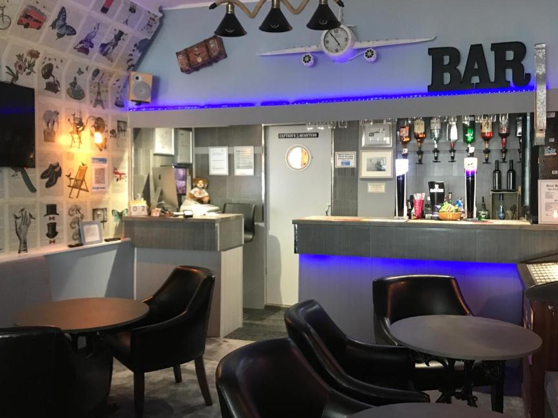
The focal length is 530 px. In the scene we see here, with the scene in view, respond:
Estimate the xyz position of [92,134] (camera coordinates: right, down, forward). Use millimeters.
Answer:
(-1909, -766, 5508)

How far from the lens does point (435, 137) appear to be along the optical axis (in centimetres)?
537

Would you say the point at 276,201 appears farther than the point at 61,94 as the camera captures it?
Yes

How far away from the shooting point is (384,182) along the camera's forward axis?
592 cm

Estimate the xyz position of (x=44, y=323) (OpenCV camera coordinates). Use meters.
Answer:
(-1.42, 0.70, 3.25)

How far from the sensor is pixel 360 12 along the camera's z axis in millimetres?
5428

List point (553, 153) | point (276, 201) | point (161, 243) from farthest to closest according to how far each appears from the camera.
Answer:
1. point (276, 201)
2. point (161, 243)
3. point (553, 153)

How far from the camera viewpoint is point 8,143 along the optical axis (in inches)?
174

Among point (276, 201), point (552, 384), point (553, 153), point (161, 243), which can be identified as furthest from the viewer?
point (276, 201)

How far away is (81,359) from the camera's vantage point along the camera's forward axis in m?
2.98

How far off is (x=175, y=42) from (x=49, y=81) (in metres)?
1.66

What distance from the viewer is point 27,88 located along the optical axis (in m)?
4.63

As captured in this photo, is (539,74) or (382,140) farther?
(382,140)

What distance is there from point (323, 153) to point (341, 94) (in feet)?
3.17

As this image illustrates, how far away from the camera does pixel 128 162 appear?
608 cm

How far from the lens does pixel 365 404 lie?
2207mm

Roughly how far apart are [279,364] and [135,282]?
3.97 m

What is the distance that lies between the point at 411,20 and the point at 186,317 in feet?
12.0

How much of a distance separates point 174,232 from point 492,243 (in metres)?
3.11

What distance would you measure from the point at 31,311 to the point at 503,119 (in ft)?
14.1

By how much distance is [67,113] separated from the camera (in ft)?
16.9

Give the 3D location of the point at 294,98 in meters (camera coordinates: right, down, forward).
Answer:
(0.17, -1.20, 5.74)

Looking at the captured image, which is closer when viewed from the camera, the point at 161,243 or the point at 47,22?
the point at 47,22
